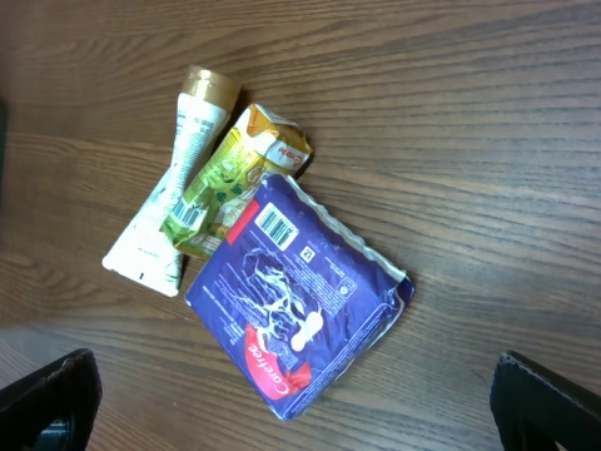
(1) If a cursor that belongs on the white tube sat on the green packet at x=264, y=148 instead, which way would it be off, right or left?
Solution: right
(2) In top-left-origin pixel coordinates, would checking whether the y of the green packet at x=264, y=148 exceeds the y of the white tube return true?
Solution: no
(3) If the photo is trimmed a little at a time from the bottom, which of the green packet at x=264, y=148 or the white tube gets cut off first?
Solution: the white tube
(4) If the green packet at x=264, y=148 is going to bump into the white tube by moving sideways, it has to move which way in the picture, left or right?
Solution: left
